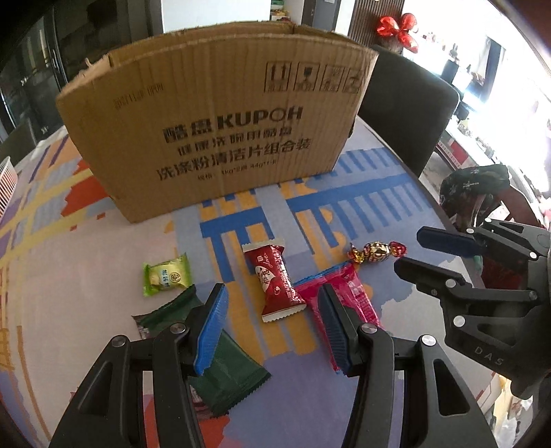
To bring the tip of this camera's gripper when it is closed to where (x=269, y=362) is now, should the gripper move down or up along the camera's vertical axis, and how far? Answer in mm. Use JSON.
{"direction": "down", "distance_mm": 61}

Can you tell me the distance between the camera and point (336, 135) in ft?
0.580

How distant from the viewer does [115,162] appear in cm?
11.5

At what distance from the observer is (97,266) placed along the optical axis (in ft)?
0.520

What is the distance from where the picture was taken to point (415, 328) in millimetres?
154

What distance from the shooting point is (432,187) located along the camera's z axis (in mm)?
1324

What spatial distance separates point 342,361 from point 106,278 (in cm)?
20.7

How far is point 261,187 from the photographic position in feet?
0.710

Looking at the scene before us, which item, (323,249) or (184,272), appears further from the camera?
(323,249)

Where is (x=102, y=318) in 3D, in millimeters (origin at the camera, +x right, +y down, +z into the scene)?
(-158, 78, 136)

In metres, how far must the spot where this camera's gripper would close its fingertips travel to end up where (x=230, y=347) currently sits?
0.055

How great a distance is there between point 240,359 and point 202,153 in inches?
6.11

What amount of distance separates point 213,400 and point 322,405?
0.083m

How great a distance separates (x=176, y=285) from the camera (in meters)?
0.153

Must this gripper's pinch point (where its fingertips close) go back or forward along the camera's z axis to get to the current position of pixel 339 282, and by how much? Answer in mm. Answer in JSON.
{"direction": "forward", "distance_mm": 29}

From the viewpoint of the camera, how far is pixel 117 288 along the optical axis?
152mm

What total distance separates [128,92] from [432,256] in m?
0.309

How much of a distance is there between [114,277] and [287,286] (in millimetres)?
161

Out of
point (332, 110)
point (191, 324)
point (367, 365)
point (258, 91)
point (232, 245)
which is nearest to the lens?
point (367, 365)

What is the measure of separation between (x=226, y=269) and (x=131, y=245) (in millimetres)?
102

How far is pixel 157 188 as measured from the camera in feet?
0.518

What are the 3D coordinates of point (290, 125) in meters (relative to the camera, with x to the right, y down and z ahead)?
(0.014, -0.086, 0.152)

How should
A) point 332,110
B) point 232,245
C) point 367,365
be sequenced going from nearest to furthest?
1. point 367,365
2. point 332,110
3. point 232,245

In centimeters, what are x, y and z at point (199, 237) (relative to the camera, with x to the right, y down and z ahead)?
(-6.7, 0.3, 18.4)

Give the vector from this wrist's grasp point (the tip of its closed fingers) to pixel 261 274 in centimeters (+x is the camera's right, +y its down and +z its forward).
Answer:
(-0.8, -0.5, 2.4)

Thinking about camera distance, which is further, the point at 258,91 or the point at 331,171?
the point at 331,171

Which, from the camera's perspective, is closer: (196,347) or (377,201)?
(196,347)
